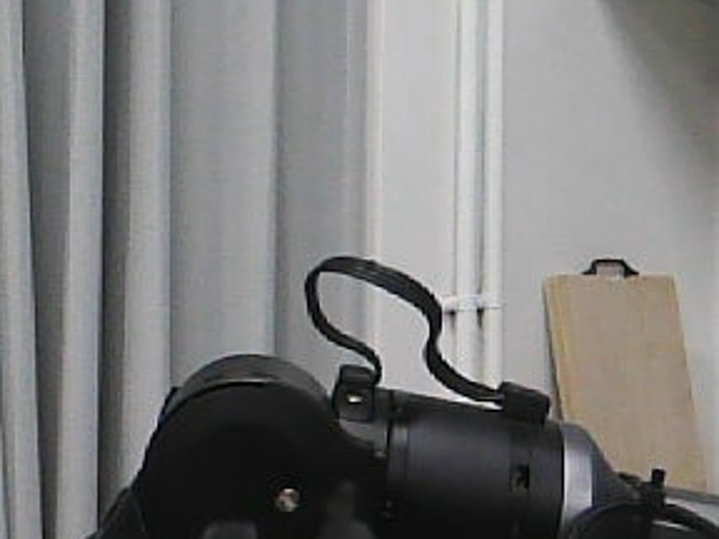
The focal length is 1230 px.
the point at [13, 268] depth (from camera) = 83.1 cm
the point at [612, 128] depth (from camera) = 142.1 cm
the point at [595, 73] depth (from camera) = 138.8 cm
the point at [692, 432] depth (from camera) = 150.3 cm
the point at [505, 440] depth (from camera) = 33.8 cm
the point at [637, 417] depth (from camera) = 142.2 cm
